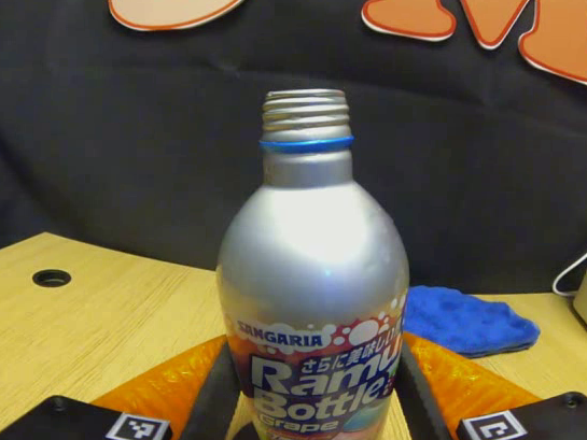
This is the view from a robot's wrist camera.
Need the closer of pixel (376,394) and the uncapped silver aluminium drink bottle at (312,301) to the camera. The uncapped silver aluminium drink bottle at (312,301)
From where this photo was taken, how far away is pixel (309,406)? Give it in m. 0.106 m
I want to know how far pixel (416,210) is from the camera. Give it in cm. 43.8 cm
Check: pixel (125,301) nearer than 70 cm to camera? Yes
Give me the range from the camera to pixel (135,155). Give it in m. 0.447 m
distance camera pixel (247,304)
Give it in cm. 9.8 cm
